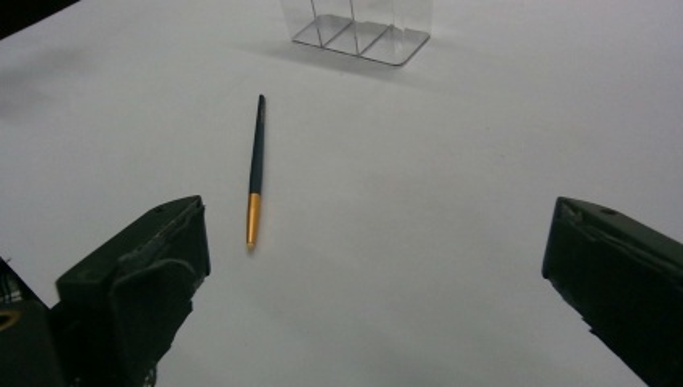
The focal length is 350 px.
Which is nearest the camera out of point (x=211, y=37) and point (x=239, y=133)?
Point (x=239, y=133), it seems.
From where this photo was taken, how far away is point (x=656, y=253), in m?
Looks like 0.064 m.
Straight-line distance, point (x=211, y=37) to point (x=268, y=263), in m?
Approximately 0.299 m.
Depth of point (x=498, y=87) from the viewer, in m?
Close to 0.261 m.
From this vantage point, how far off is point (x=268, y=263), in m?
Its depth is about 0.199 m.
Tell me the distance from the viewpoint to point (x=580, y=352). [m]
It's roughly 0.148 m from the lens.
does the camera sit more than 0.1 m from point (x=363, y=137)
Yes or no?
yes
